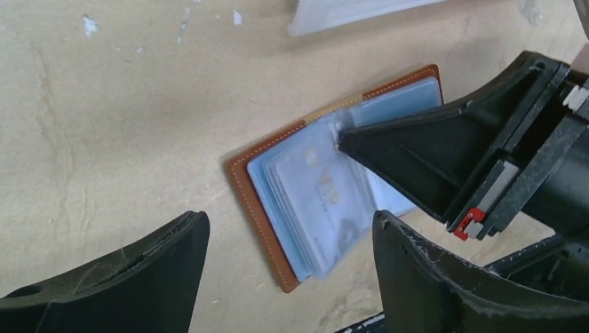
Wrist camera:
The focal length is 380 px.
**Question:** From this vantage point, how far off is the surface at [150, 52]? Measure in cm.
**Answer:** 18.8 centimetres

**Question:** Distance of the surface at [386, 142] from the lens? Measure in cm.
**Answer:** 22.7 centimetres

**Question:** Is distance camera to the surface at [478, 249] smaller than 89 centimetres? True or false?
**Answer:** True

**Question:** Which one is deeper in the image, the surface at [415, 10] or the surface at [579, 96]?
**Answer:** The surface at [415, 10]

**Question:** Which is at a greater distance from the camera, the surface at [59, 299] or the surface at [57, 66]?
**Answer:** The surface at [57, 66]

